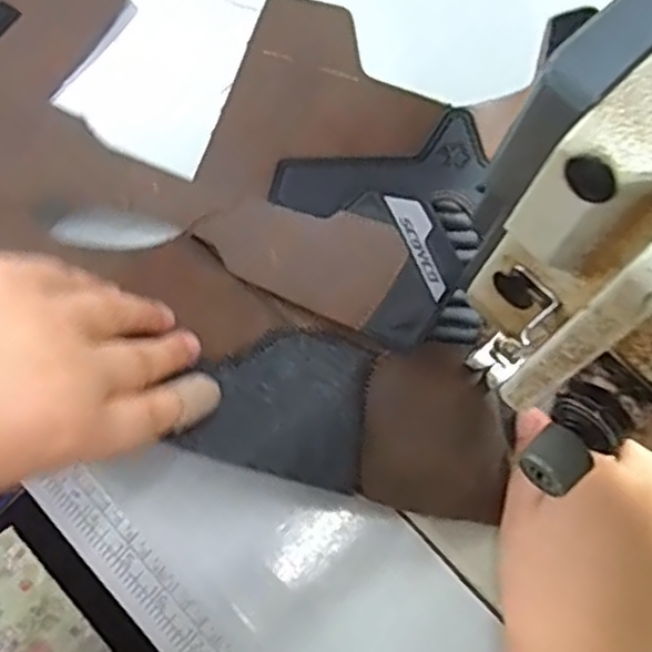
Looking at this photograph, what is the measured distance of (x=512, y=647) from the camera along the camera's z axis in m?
0.336

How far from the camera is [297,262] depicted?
38.8 centimetres

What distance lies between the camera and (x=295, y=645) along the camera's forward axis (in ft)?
1.170

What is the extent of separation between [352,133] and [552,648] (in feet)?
0.796

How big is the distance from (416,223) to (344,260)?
0.127 ft

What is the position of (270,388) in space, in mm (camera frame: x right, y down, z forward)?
(-26, 28, 353)

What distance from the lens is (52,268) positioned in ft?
0.926

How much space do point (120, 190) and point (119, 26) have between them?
0.116 meters

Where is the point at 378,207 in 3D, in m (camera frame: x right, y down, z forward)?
(0.025, -0.058, 0.380)

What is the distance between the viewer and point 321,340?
15.46 inches

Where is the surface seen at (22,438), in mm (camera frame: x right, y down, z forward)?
(-96, 35, 246)

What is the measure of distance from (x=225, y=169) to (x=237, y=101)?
1.37 inches

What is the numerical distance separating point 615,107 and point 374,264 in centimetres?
20.2

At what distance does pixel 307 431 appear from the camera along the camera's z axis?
348mm

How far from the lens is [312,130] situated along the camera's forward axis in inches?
15.19

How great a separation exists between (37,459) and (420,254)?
20.1 cm

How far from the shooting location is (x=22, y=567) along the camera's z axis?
1.688 ft

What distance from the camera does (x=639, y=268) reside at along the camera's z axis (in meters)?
0.165
